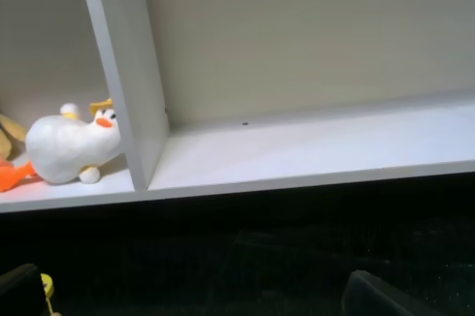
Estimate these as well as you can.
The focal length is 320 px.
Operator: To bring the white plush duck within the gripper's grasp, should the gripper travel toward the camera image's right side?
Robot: no
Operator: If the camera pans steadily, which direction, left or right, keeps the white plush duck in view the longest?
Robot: left
